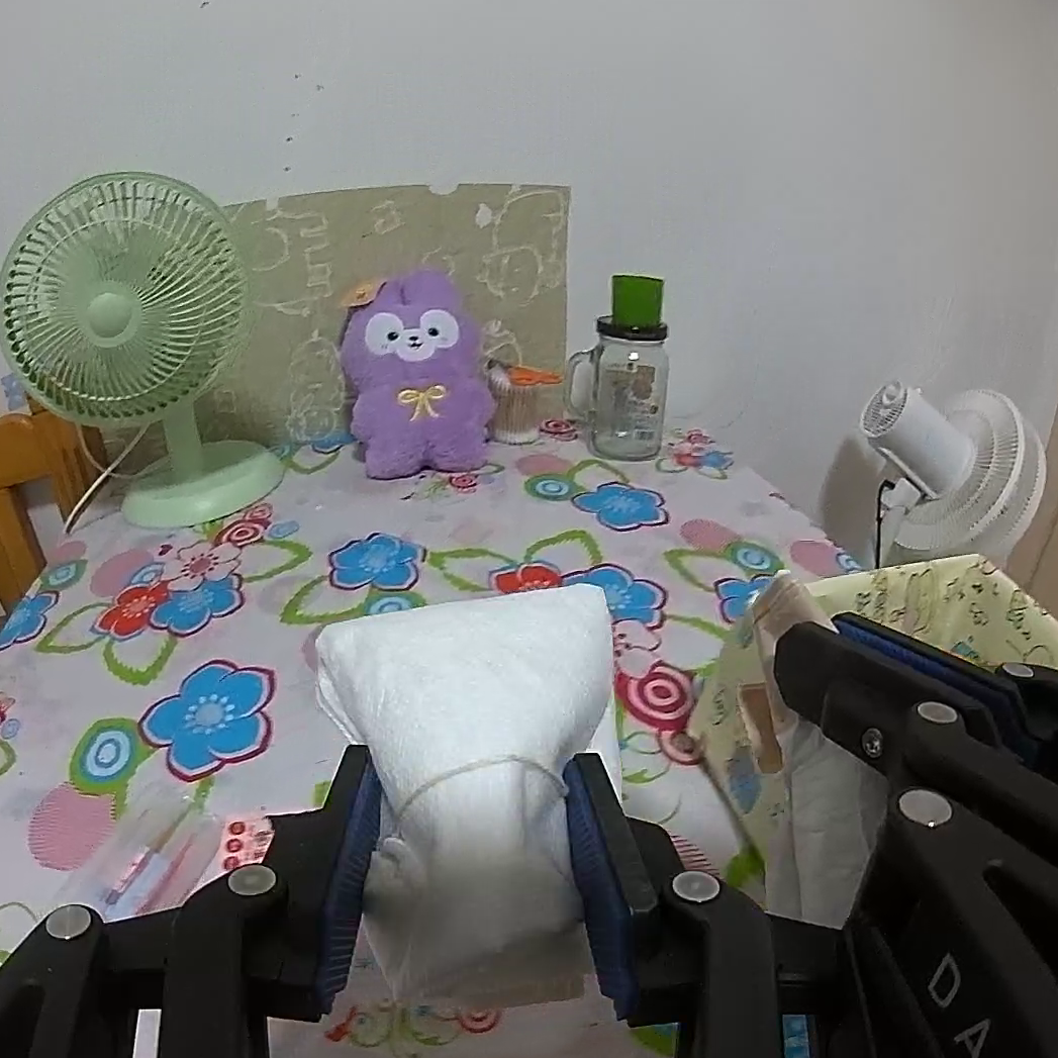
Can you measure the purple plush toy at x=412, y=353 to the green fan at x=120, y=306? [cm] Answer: That's roughly 27.6 cm.
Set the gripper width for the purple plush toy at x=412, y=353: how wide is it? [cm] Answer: 12.6 cm, roughly.
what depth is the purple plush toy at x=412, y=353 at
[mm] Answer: It's roughly 553 mm from the lens.
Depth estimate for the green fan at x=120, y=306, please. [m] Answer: Estimated at 0.367 m.
